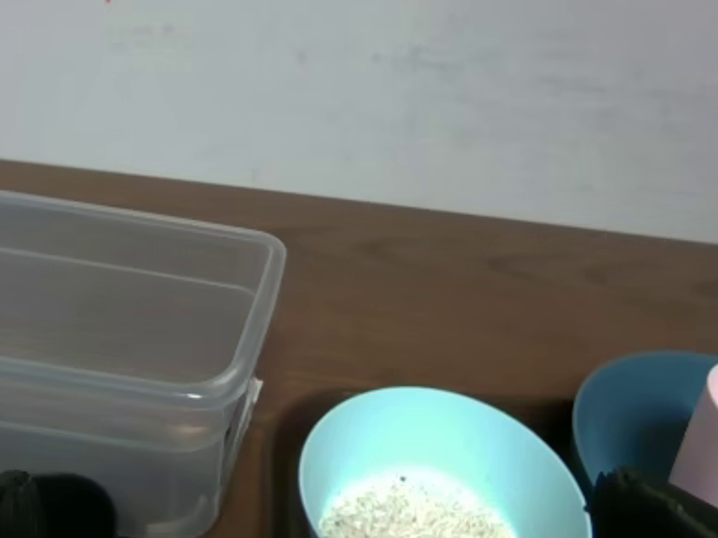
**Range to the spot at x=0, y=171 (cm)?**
~56.2 centimeters

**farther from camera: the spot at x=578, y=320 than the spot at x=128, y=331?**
yes

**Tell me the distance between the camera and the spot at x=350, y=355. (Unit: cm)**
~39.8 centimeters

